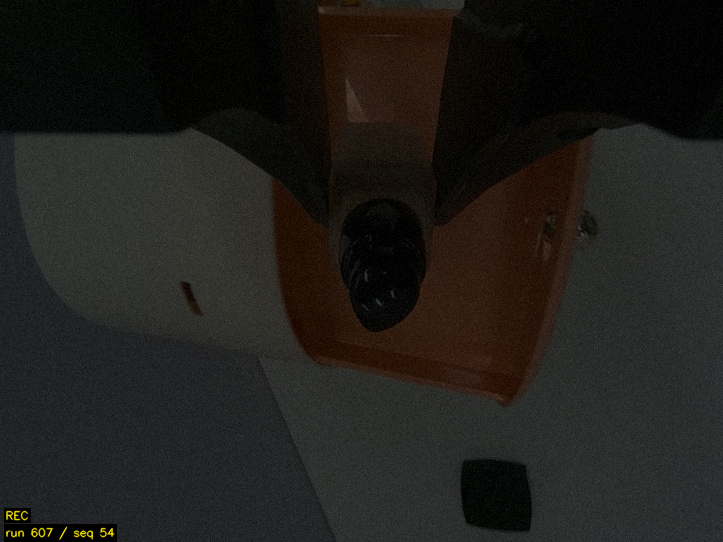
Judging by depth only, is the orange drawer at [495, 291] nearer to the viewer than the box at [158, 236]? no
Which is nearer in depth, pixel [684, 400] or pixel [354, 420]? pixel [684, 400]
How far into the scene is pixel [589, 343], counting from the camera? 0.399 m
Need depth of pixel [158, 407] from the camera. 0.376 m
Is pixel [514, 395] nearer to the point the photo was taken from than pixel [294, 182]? no
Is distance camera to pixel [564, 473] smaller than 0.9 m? yes
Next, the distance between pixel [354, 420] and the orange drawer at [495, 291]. 0.296 m
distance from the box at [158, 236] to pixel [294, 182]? 0.139 m
